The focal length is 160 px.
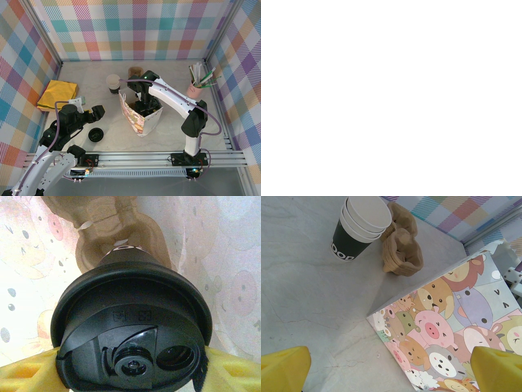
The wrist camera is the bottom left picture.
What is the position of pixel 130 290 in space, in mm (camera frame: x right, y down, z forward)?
(1, -2, 73)

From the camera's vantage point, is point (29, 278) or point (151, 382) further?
point (29, 278)

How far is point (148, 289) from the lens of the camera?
0.07 m

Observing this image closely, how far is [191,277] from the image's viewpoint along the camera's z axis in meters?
0.26

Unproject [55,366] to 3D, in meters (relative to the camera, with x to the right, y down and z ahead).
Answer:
(-0.033, 0.033, 0.073)

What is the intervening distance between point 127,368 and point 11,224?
23.7 cm

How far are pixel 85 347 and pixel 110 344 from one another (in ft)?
0.04

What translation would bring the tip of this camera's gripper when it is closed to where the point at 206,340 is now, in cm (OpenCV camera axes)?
(4.7, -0.6, 0.6)

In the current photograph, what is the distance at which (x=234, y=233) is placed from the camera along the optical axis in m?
0.22

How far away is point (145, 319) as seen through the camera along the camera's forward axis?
0.07 metres

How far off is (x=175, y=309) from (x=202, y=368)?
1.31 inches

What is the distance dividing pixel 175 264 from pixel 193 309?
0.17 meters

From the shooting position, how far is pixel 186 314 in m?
0.07

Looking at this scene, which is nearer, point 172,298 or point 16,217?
point 172,298

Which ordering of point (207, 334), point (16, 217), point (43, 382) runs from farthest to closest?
point (16, 217)
point (207, 334)
point (43, 382)

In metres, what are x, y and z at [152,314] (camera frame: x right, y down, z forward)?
(0.010, 0.008, 0.066)

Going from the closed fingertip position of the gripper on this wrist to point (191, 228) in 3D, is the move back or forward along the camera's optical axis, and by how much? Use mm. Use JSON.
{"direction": "forward", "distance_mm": 123}

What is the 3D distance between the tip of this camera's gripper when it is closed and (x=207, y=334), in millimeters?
47

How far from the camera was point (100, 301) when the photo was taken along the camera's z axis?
0.236 ft

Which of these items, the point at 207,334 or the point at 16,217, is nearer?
the point at 207,334

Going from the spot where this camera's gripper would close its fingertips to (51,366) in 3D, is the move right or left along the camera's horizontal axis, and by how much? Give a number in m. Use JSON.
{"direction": "left", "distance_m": 0.035}

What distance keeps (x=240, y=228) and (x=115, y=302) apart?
236mm

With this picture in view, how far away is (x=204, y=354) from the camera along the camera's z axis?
3.11 inches

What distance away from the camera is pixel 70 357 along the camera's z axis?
0.08 meters

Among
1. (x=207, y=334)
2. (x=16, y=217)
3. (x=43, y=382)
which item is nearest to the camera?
(x=43, y=382)

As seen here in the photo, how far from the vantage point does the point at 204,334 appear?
0.10 meters
